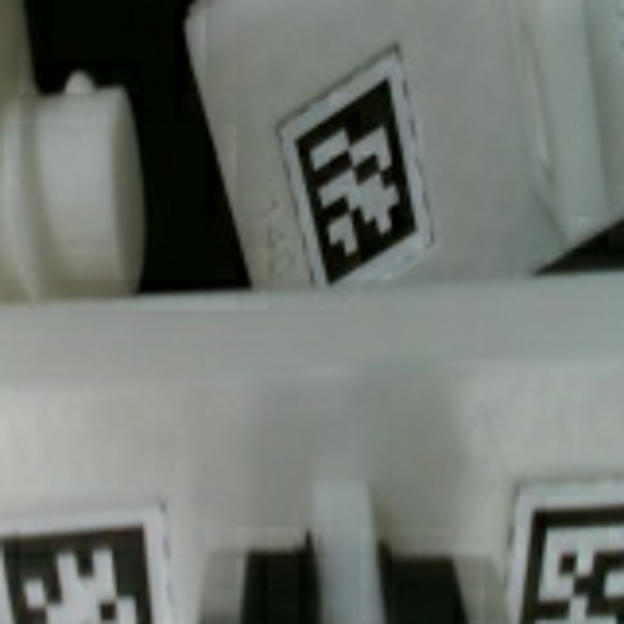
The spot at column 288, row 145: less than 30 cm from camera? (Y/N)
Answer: Y
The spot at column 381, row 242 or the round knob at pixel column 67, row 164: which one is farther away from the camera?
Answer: the spot at column 381, row 242
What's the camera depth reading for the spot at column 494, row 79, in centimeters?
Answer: 12.1 cm
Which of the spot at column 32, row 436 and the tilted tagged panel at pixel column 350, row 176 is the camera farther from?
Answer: the tilted tagged panel at pixel column 350, row 176
